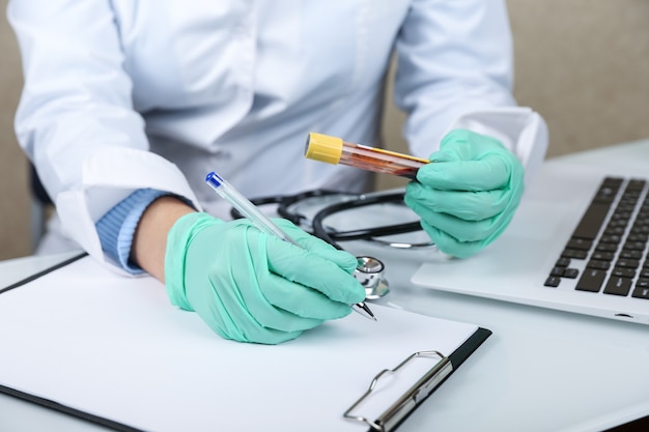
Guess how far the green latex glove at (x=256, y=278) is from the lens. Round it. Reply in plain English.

The depth of the green latex glove at (x=256, y=278) is 75 centimeters.

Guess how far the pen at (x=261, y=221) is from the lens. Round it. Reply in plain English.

The depth of the pen at (x=261, y=221) is 78 centimeters.

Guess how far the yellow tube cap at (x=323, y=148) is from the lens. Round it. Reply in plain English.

The depth of the yellow tube cap at (x=323, y=148) is 81 centimeters.

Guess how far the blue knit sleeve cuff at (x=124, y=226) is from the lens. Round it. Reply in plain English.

The depth of the blue knit sleeve cuff at (x=124, y=226) is 91 centimeters.

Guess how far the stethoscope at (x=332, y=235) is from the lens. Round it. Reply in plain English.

The depth of the stethoscope at (x=332, y=235) is 91 centimeters.

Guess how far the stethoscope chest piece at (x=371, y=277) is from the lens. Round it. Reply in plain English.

The depth of the stethoscope chest piece at (x=371, y=277) is 84 centimeters.

